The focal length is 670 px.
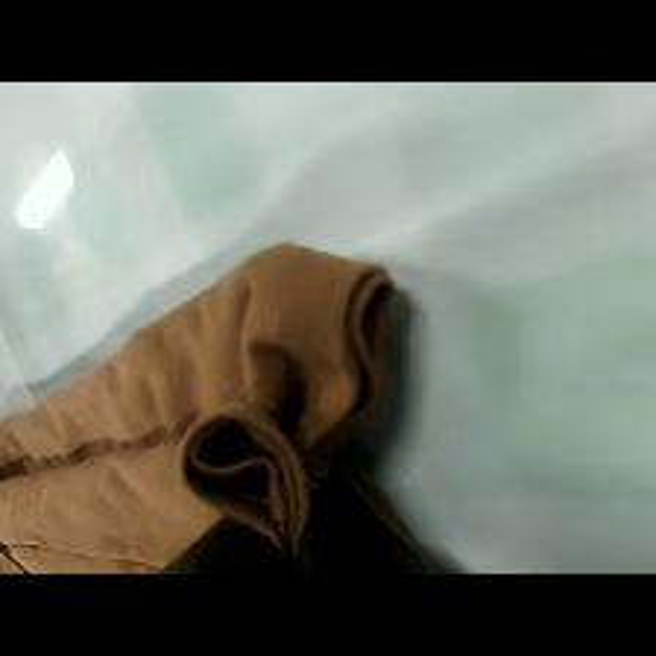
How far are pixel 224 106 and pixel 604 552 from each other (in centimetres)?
12.8

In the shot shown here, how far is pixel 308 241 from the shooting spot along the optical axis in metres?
0.16

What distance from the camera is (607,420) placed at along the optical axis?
115 mm

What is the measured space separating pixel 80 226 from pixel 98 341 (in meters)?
0.05

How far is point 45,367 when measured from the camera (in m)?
0.35

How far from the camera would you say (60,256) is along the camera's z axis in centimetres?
28.2

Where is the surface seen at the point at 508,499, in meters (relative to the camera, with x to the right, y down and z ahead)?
(0.045, 0.027, 0.136)

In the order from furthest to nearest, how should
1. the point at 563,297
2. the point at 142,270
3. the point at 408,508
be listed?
the point at 142,270, the point at 408,508, the point at 563,297

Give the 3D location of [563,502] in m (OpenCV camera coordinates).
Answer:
(0.053, 0.026, 0.127)

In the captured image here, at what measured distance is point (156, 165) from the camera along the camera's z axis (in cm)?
19.7

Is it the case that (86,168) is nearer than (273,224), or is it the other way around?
(273,224)

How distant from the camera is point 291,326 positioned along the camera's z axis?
14.0 cm

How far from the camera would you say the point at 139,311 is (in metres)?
0.24

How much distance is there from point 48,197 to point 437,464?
7.83 inches

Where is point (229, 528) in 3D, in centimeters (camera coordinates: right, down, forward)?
(-1.2, 3.6, 14.8)

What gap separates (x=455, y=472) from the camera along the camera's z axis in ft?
0.48

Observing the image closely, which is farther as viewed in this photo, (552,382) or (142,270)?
(142,270)

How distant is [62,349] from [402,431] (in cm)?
21.8

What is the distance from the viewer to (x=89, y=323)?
11.10 inches

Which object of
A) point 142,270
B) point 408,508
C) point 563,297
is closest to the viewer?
point 563,297

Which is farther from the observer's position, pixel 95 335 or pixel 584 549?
pixel 95 335

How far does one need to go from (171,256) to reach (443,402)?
0.10 m

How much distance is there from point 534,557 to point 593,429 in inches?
1.32
